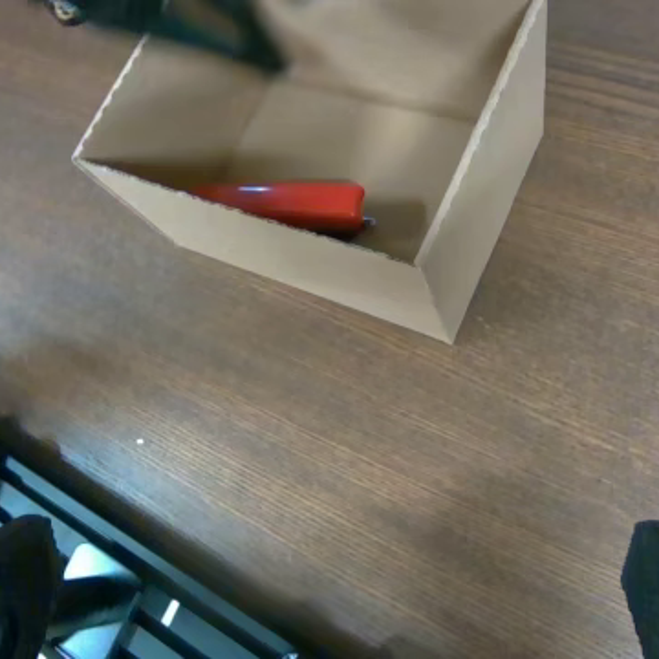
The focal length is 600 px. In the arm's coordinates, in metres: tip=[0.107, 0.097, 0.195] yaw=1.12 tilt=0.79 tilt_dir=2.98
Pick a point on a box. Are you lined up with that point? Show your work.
Box: pixel (399, 110)
Where the gripper would land, going straight down: (466, 531)
Gap right in the image ~ -0.025 m
Gap up in the image ~ 0.248 m
Image right, in the arm's axes = (cos(yaw), sin(yaw)) = (cos(1.12), sin(1.12)) = (0.436, 0.900)
Image up, in the arm's axes = (-sin(yaw), cos(yaw)) = (-0.900, 0.436)
Move = gap right * image right + gap up * image up = -0.025 * (0.436, 0.900) + 0.248 * (-0.900, 0.436) = (-0.234, 0.086) m
Target = tip + move = (0.107, 0.097) + (-0.234, 0.086) = (-0.127, 0.183) m
Length of the move = sqrt((-0.234)**2 + 0.086**2) = 0.249 m
Lined up (within 0.02 m)? 0.249 >= 0.02, so no
